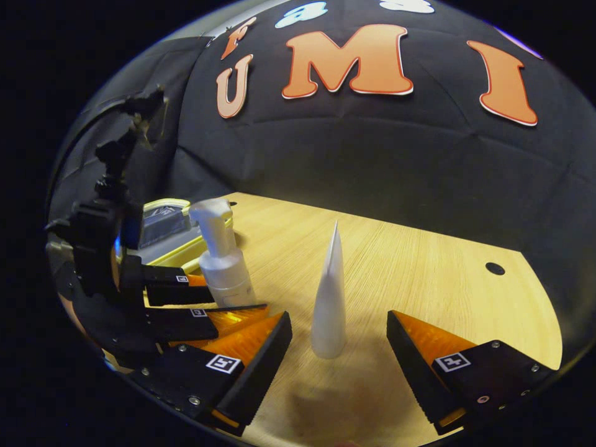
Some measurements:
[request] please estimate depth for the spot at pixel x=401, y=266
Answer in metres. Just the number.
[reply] 0.318
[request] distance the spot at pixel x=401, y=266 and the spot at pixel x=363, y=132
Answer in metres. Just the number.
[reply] 0.359
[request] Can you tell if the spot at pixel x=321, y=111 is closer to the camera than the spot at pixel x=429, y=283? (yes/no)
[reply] no
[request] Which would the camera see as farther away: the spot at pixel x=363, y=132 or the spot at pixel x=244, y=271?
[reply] spot at pixel x=363, y=132
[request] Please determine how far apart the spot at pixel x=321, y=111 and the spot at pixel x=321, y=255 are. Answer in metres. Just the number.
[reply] 0.412
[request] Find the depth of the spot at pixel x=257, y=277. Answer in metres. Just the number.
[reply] 0.325
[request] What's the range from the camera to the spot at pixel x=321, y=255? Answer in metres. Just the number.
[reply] 0.378
